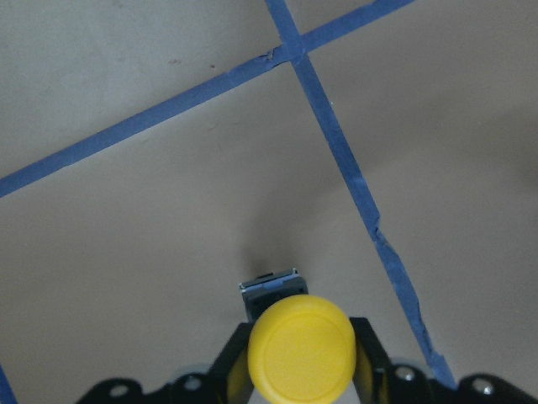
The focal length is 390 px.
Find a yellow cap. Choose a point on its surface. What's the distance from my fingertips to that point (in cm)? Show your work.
Where the fingertips would meet: at (299, 343), depth ≈ 16.0 cm
Yellow cap: at (301, 345), depth ≈ 13.8 cm
Ahead = object depth - fingertip depth = 13.8 - 16.0 = -2.2 cm
Right of the fingertips ≈ -0.1 cm
Down from the fingertips ≈ -0.7 cm
Total distance = √(ahead² + right² + down²) = √((-2.2)² + (-0.1)² + (-0.7)²) = 2.3 cm
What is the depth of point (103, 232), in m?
0.227
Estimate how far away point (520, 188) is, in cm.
21.2
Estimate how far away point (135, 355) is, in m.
0.228
